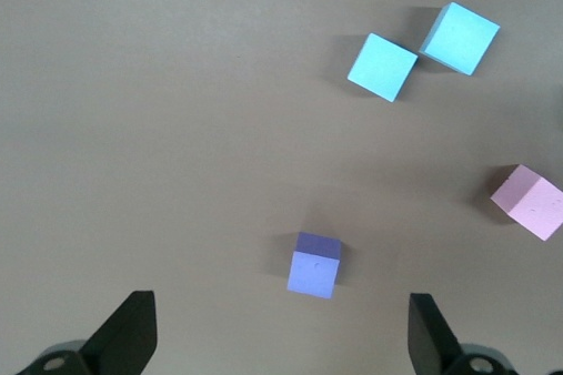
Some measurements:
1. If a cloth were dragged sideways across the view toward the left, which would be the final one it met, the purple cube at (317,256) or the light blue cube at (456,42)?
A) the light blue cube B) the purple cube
B) the purple cube
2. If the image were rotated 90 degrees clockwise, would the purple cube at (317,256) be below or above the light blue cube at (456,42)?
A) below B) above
B) above
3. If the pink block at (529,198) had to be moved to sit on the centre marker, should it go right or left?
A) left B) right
A) left
